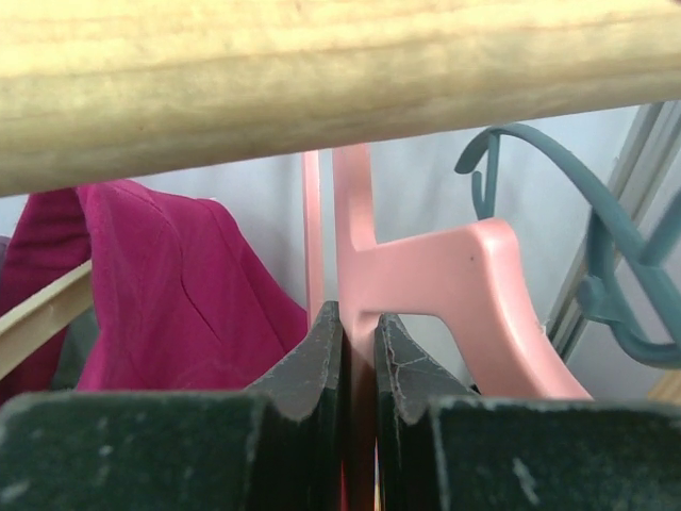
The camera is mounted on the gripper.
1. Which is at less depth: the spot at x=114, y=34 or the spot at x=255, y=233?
the spot at x=114, y=34
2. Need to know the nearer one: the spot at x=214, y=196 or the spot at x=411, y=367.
the spot at x=411, y=367
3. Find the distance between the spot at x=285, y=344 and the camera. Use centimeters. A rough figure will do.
~34 centimetres
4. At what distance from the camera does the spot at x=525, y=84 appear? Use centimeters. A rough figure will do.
~7 centimetres
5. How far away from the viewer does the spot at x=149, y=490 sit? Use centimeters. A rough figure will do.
~3 centimetres
